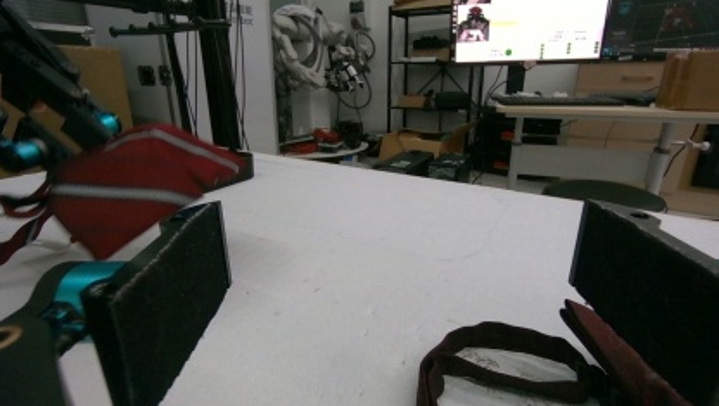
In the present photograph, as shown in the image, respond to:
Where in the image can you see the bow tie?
[130,194]

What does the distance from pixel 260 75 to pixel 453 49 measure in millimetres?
1317

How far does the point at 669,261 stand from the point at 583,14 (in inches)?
70.33

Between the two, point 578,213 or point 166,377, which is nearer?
point 166,377

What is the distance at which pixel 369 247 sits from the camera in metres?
0.299

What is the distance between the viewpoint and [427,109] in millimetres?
3079

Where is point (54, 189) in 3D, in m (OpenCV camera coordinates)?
(-0.155, -0.007, 0.189)

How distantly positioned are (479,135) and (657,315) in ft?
9.471

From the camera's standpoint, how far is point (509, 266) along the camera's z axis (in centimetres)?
26.8

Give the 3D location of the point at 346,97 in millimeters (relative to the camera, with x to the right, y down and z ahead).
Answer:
(-123, -1008, 3586)

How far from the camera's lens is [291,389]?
0.167 metres

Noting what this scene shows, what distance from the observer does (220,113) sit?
1496 millimetres

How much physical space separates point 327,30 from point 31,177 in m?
2.948

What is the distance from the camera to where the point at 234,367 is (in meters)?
0.181

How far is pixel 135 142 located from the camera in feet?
0.675

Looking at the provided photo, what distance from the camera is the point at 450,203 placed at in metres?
0.395

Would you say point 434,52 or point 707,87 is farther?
point 434,52

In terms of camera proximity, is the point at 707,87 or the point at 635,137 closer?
the point at 707,87
